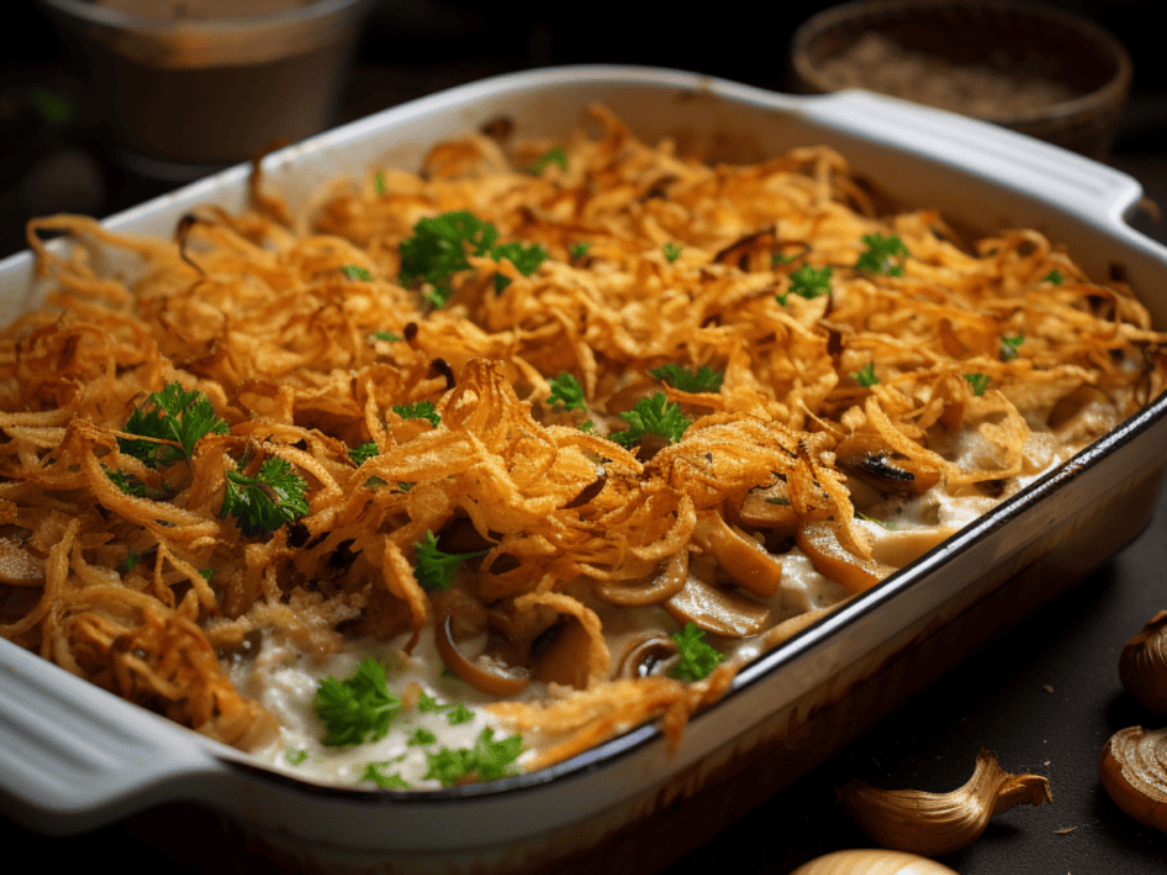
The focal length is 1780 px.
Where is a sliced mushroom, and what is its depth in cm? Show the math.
Position in the image: (883, 465)
Opposite edges: (836, 446), (932, 486)
Span in the image = √((932 - 836)² + (486 - 446)²) = 104 px
True span ≈ 2.6 cm
Depth = focal length × true span / span in the image = 1780 × 2.6 / 104 = 44.5 cm
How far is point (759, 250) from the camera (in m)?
0.532
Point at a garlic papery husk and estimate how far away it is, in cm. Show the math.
Position in the image: (941, 808)
Opposite edges: (855, 821), (1049, 791)
Span in the image = √((1049 - 855)² + (821 - 791)²) = 196 px
True span ≈ 4.6 cm
Depth = focal length × true span / span in the image = 1780 × 4.6 / 196 = 41.8 cm
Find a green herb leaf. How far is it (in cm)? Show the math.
Position in the image: (171, 426)
Opposite edges: (121, 449), (210, 406)
Span in the image = √((210 - 121)² + (449 - 406)²) = 99 px
True span ≈ 2.5 cm
Depth = focal length × true span / span in the image = 1780 × 2.5 / 99 = 44.9 cm
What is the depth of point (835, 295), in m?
0.512
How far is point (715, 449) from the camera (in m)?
0.433
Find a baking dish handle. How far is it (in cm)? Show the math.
Position in the image: (988, 152)
Opposite edges: (813, 99), (1137, 201)
Span in the image = √((1137 - 813)² + (201 - 99)²) = 340 px
True span ≈ 11.1 cm
Depth = focal length × true span / span in the image = 1780 × 11.1 / 340 = 58.1 cm
